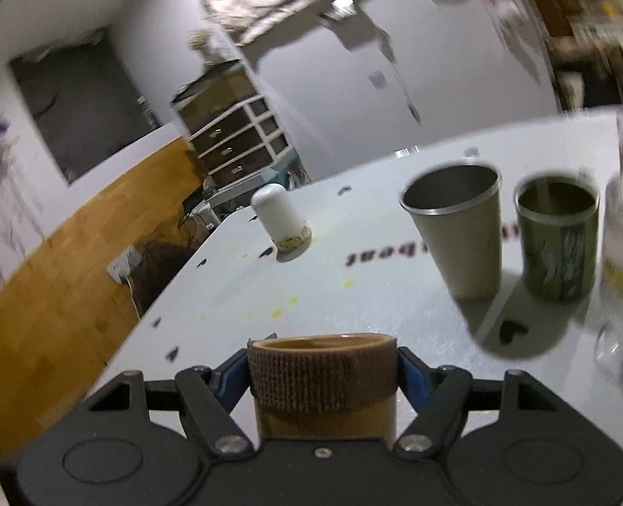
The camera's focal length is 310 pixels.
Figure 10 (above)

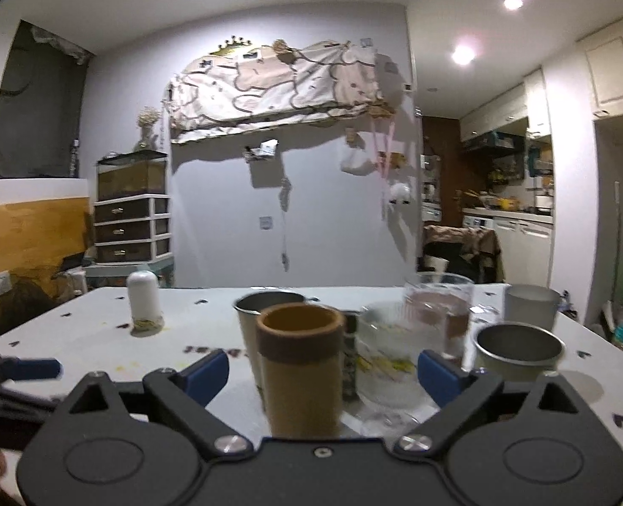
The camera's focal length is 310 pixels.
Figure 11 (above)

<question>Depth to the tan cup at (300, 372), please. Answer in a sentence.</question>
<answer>The tan cup at (300, 372) sits 8.8 inches from the camera.</answer>
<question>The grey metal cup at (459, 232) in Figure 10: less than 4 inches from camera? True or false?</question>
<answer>False</answer>
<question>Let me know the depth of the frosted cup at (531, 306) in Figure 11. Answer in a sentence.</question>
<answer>Relative to the camera, the frosted cup at (531, 306) in Figure 11 sits at a depth of 10.9 inches.</answer>
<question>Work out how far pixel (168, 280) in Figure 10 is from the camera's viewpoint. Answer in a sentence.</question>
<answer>The range from the camera to pixel (168, 280) in Figure 10 is 42.6 inches.</answer>
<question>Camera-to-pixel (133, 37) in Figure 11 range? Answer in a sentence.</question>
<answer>The depth of pixel (133, 37) in Figure 11 is 50.1 inches.</answer>
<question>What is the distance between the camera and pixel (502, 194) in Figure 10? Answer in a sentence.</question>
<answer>From where the picture was taken, pixel (502, 194) in Figure 10 is about 13.9 inches away.</answer>
